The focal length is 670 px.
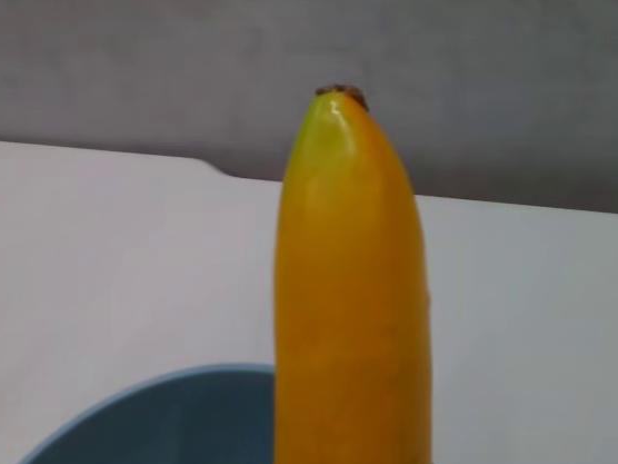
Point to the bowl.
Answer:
(158, 435)

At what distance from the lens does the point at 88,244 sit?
0.505 metres

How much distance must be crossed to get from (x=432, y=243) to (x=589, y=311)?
0.108 meters

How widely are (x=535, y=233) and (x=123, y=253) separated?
0.285 meters

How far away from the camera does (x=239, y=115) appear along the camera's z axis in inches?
21.82

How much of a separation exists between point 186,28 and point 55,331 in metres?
0.249

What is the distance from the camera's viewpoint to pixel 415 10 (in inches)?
17.37

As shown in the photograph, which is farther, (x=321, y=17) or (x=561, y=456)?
(x=321, y=17)

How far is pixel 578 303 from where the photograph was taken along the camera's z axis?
1.248 ft

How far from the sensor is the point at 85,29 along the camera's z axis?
56.2 cm

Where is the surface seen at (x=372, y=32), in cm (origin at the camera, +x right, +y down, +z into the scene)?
(4.4, -13.6, 46.3)

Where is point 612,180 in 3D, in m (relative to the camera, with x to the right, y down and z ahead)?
(0.205, -0.035, 0.462)

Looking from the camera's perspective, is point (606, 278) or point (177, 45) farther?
point (177, 45)

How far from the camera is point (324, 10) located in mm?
466

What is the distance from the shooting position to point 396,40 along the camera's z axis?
460 mm

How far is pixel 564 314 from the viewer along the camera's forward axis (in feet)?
1.230

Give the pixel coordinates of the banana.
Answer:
(351, 318)

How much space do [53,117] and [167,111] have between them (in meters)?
0.138

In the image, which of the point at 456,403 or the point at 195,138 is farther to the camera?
the point at 195,138
